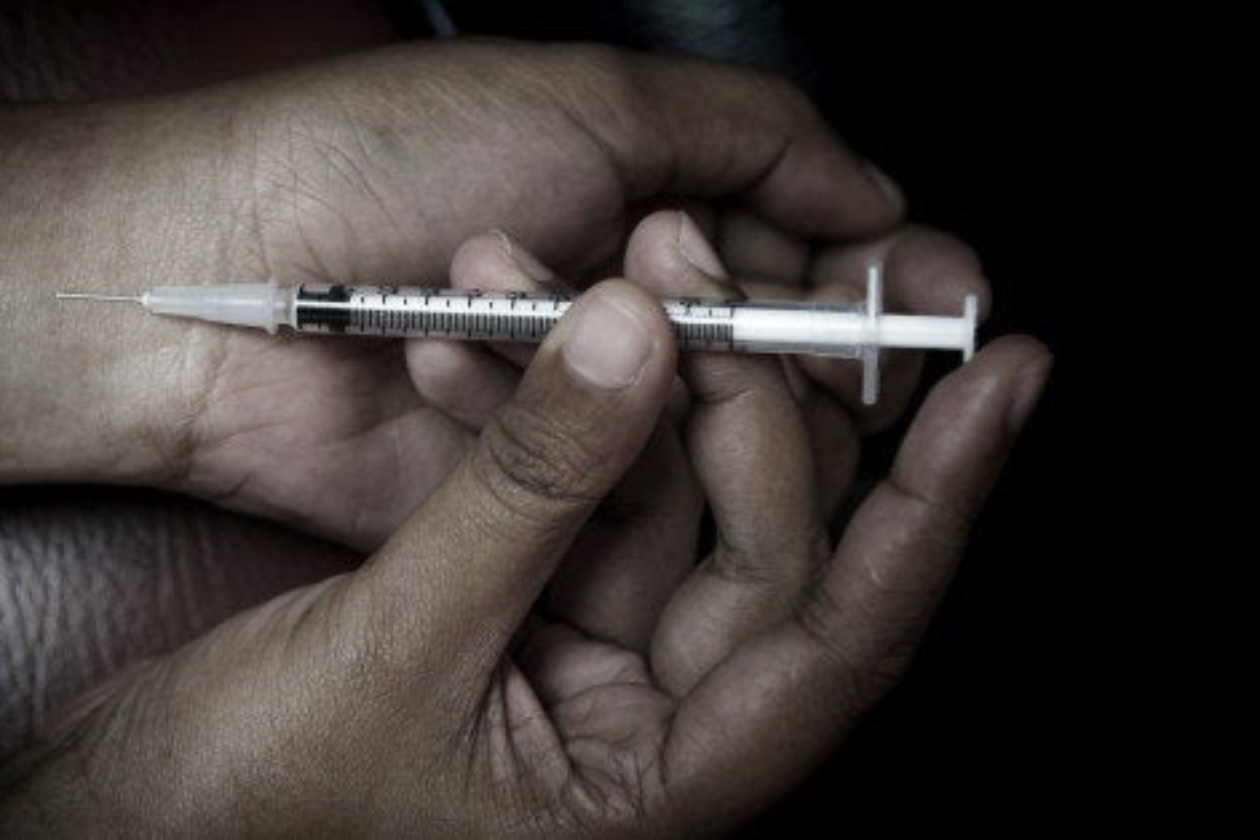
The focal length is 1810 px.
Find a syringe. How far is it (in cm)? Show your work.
Position in the image: (539, 322)
Endpoints: (65, 298), (972, 338)
Apparent span = √((972 - 65)² + (338 - 298)²) = 908 px
Real span ≈ 12.2 cm
Depth = focal length · real span / apparent span = 1810 · 12.2 / 908 = 24.3 cm
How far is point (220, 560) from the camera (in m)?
0.268
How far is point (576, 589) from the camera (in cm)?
26.7
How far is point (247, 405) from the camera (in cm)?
26.3
